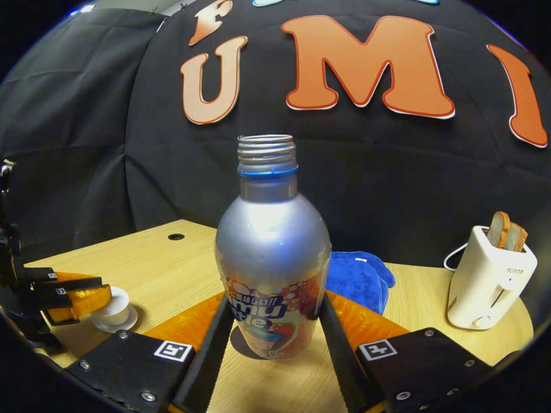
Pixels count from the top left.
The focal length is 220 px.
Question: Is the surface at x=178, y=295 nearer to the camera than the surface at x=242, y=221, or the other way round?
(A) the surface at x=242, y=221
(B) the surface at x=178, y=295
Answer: A

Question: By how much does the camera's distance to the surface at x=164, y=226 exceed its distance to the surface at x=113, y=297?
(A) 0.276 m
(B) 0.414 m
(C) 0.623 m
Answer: B

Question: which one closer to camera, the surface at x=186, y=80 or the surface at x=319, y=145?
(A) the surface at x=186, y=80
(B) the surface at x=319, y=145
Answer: B

